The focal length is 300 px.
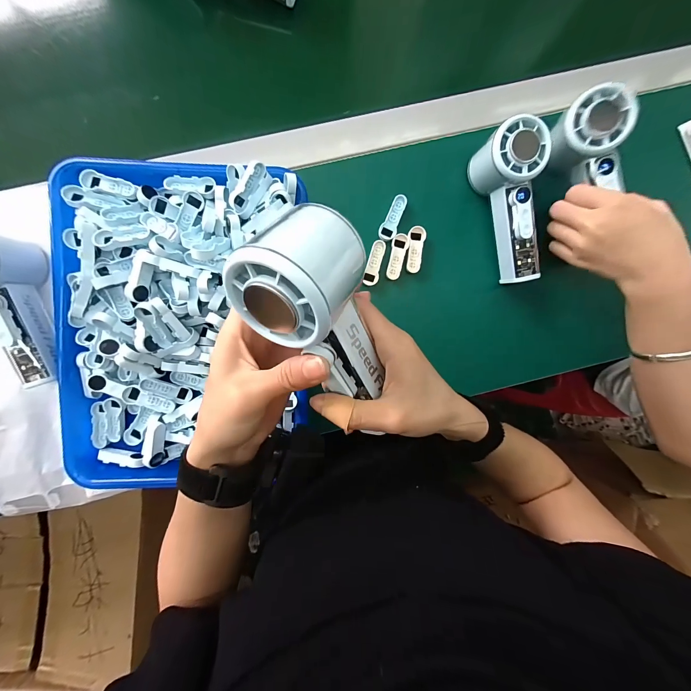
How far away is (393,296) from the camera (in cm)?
34.5

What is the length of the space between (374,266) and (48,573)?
80.8 cm

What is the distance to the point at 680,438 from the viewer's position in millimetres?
325

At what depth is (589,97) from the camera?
0.903 feet

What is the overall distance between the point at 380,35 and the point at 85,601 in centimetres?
165.9

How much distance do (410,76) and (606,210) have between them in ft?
3.639

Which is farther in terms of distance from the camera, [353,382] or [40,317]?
[40,317]

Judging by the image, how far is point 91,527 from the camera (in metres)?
0.552

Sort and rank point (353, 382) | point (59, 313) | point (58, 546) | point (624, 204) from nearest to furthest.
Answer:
point (353, 382) < point (624, 204) < point (59, 313) < point (58, 546)

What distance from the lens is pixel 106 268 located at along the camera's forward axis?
284mm

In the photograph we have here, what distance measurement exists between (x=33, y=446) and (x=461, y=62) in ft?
4.617

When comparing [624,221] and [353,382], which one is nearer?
[353,382]

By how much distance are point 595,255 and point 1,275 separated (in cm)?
56.9

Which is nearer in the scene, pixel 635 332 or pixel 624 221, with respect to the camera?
pixel 624 221

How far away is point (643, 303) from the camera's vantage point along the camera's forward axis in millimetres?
282

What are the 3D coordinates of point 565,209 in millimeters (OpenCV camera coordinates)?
(224, -139, 304)

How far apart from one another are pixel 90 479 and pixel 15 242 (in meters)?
0.249

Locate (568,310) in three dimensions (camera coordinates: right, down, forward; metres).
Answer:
(0.287, -0.045, 0.383)

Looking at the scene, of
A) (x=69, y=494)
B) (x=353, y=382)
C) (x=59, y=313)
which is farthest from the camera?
(x=69, y=494)

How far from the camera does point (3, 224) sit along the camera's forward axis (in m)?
0.322

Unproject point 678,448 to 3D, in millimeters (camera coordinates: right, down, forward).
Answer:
(373, 115, 334)

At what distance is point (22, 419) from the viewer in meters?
0.312

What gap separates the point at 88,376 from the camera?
1.012ft
